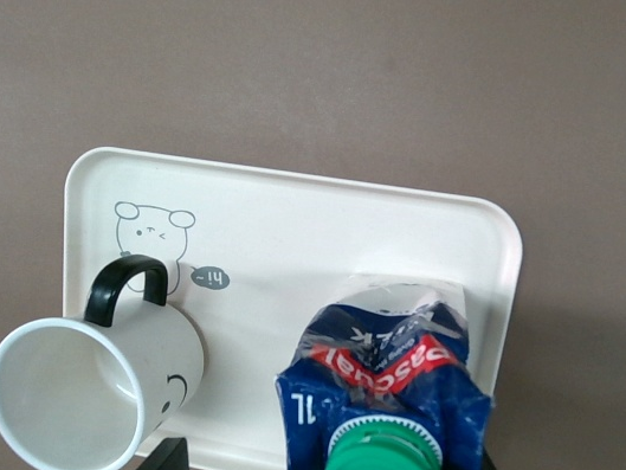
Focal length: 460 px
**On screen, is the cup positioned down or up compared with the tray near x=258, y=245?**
Down

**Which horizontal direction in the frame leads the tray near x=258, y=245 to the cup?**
Left

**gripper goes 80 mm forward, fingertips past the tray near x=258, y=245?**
No

